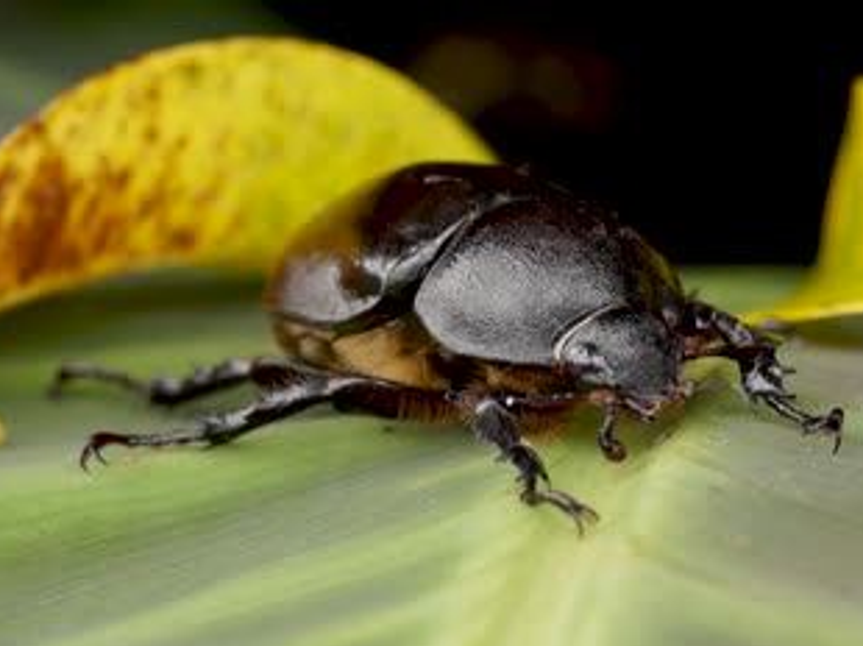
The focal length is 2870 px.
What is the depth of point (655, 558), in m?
0.19
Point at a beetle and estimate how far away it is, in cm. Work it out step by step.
Location: (471, 324)
Opposite edges: (59, 368), (766, 335)
Span in pixels = sqrt((766 - 59)^2 + (368 - 335)^2) = 708 px
Physical span: about 5.8 cm
Distance = focal length * physical span / span in pixels = 2870 * 5.8 / 708 = 23.5 cm
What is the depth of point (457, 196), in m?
0.24
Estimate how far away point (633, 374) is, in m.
0.22
